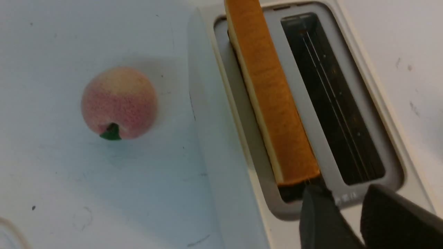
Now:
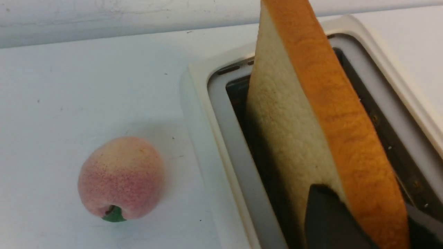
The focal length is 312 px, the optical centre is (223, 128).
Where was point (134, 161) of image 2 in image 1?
[134, 88]
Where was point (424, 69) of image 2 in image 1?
[379, 44]
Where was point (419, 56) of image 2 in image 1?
[377, 32]
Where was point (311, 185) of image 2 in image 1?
on the gripper
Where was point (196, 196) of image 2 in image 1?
[182, 125]
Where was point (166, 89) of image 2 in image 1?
[159, 31]
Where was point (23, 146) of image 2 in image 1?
[23, 66]
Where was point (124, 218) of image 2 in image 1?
[120, 137]
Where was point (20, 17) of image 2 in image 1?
out of view
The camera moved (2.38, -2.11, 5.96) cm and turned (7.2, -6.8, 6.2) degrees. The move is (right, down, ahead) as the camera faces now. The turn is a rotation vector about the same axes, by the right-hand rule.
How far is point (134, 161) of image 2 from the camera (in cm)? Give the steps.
In image 1: (134, 88)
Lens distortion: small
With the camera's turn undone = (134, 88) rotated by (-7.2, 6.8, -6.2) degrees = (172, 135)
Parallax in x = 172 − 134 = 38 px
Pixels from centre = 172 − 223 = -51 px
Depth = (focal length × move right − pixels from centre × move ahead) ÷ parallax = (312 × 2.38 − (-51) × 5.96) ÷ 38 = (742.56 − (-303.96)) ÷ 38 = 1046.52 ÷ 38 = 27.5 cm
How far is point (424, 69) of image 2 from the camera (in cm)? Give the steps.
In image 1: (379, 44)
Lens distortion: small
With the camera's turn undone = (379, 44) rotated by (-7.2, 6.8, -6.2) degrees = (414, 62)
Parallax in x = 414 − 424 = -10 px
Pixels from centre = 414 − 223 = 191 px
Depth = (focal length × move right − pixels from centre × move ahead) ÷ parallax = (312 × 2.38 − 191 × 5.96) ÷ (-10) = (742.56 − 1138.36) ÷ (-10) = -395.8 ÷ (-10) = 39.6 cm
